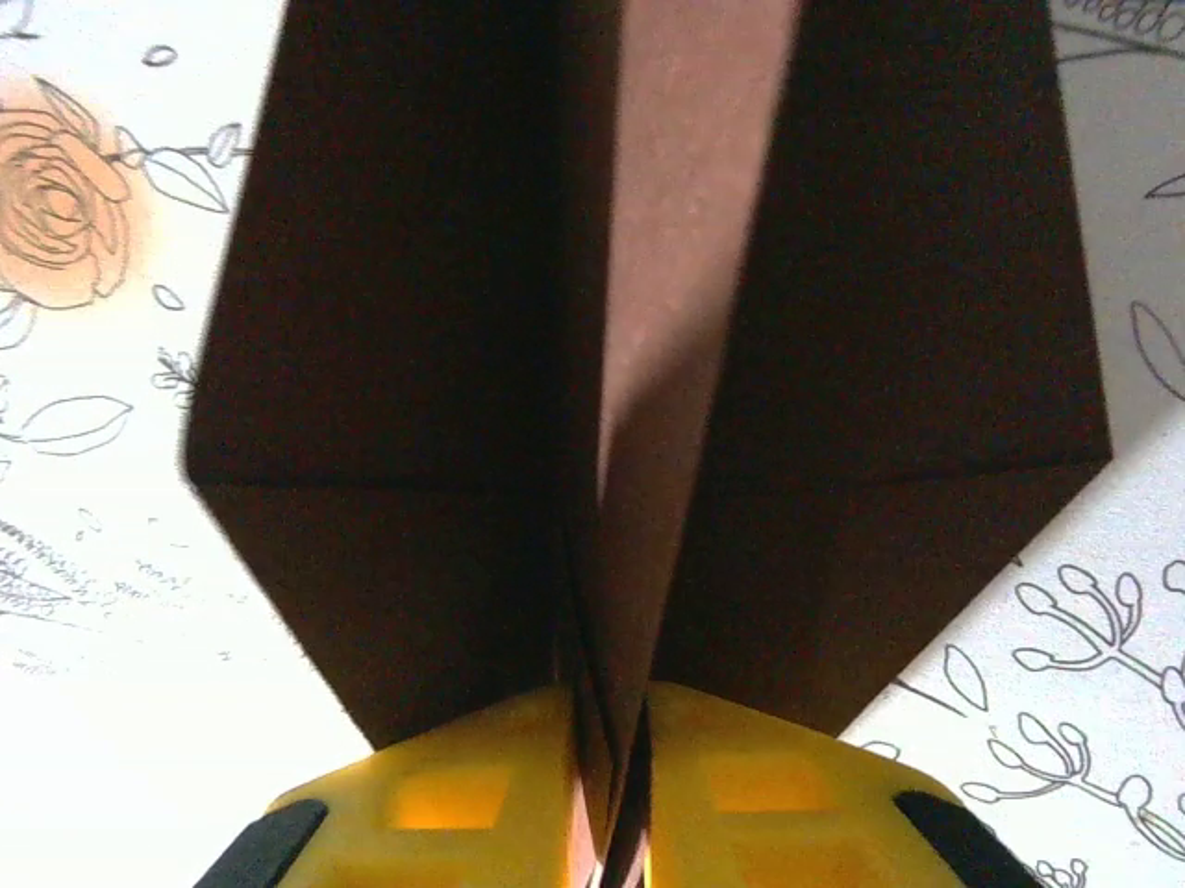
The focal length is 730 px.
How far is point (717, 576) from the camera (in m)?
0.095
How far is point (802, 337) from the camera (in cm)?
8.5
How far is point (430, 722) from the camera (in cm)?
8.1
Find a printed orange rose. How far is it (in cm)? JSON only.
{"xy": [63, 221], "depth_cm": 9.7}
